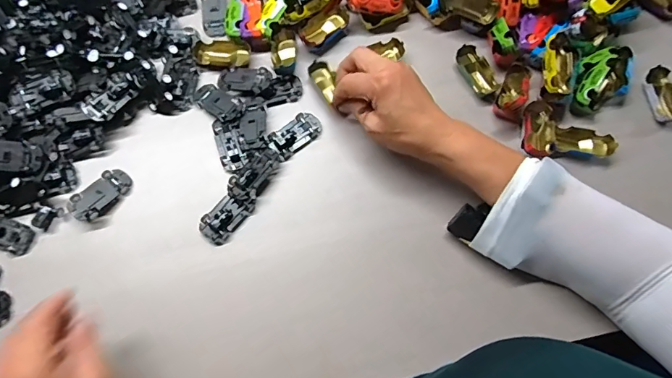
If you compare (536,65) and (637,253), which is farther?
(536,65)

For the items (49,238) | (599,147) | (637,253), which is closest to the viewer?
(637,253)

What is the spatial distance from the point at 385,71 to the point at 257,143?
151 mm

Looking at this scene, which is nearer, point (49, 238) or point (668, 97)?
point (49, 238)

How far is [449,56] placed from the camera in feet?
1.620

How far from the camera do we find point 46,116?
42.1 centimetres

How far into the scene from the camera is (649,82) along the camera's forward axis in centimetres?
48.1

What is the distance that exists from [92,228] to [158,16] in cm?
26.1

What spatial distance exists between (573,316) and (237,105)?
39.8cm

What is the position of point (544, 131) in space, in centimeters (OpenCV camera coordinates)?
(22.6, -6.3, 46.4)

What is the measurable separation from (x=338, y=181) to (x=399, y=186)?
0.210ft

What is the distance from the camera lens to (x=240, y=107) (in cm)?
45.4

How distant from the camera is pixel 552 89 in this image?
45.9cm

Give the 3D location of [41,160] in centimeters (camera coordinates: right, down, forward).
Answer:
(-30.3, -2.9, 41.0)

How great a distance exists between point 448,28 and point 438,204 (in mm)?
240

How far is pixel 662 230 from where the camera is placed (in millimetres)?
359

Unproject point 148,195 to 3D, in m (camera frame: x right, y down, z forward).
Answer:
(-0.198, 0.007, 0.426)

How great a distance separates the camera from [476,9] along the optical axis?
19.66 inches

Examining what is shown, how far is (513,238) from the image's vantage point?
387 mm

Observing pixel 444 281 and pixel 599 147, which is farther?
pixel 599 147

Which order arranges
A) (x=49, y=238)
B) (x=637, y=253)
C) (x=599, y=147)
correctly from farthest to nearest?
(x=599, y=147) > (x=49, y=238) > (x=637, y=253)

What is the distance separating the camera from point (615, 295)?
0.379m

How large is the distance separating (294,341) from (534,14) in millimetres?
453
